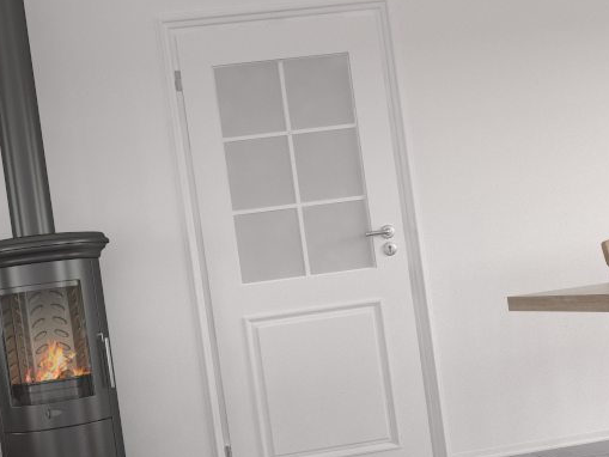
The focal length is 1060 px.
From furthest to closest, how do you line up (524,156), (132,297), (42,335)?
(524,156) → (132,297) → (42,335)

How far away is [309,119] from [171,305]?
101 cm

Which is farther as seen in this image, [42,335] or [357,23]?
[357,23]

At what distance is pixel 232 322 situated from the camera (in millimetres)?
4523

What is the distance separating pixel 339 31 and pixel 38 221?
5.21 feet

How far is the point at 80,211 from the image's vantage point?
4.44m

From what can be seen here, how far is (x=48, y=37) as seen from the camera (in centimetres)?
447

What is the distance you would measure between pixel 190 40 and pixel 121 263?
999 millimetres

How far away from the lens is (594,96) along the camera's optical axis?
4.87m

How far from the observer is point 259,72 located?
4.64 metres

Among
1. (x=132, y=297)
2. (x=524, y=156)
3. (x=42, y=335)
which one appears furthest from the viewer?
(x=524, y=156)

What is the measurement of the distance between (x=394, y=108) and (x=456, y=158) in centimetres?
35

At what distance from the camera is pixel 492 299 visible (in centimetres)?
473

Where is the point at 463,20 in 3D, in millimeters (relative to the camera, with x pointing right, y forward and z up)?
(701, 4794, 912)

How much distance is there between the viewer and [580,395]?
4764 mm

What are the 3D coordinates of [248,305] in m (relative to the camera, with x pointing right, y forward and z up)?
(-0.24, 4.54, -0.33)

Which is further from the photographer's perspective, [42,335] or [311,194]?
[311,194]

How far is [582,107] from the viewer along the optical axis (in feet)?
15.9

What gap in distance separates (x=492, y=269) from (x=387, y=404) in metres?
0.76

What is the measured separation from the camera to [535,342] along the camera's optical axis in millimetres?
4746

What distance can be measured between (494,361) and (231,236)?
129 cm

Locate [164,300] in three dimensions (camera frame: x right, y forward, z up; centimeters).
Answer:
(-59, 447, -31)

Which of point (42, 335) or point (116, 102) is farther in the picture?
point (116, 102)
